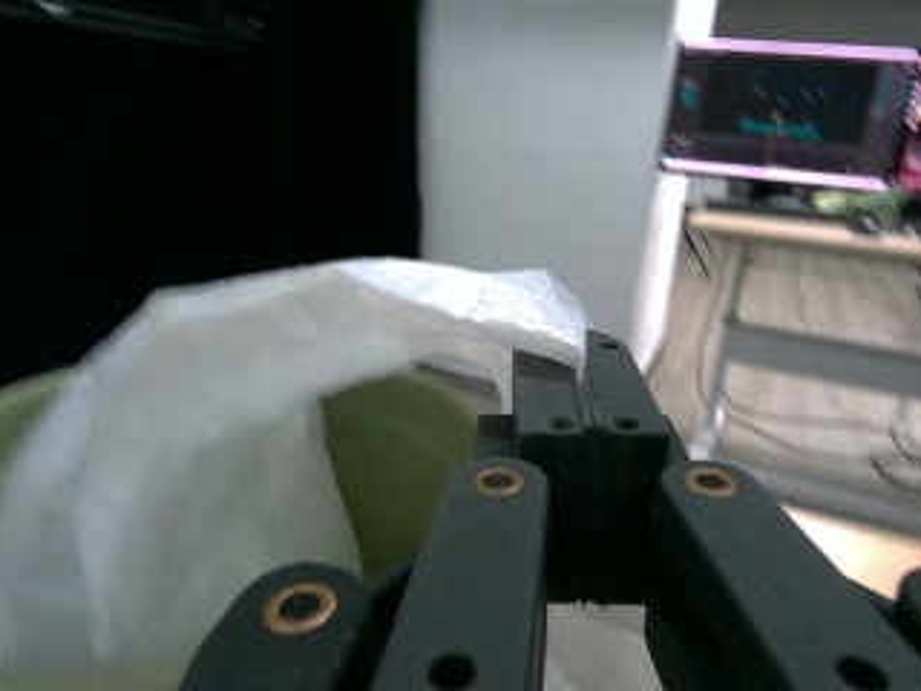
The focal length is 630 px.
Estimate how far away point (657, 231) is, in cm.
197.1
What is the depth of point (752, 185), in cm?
186.7
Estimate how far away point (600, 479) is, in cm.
8.2
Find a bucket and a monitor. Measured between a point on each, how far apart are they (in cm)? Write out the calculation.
Bucket: pixel (398, 421), depth ≈ 31.0 cm
Monitor: pixel (784, 107), depth ≈ 166.2 cm
Difference across the image ≈ 103.9 cm
Depth difference = 166.2 - 31.0 = 135.2 cm
Total distance = √(difference across the image² + depth difference²) = √(103.9² + 135.2²) = 170.5 cm
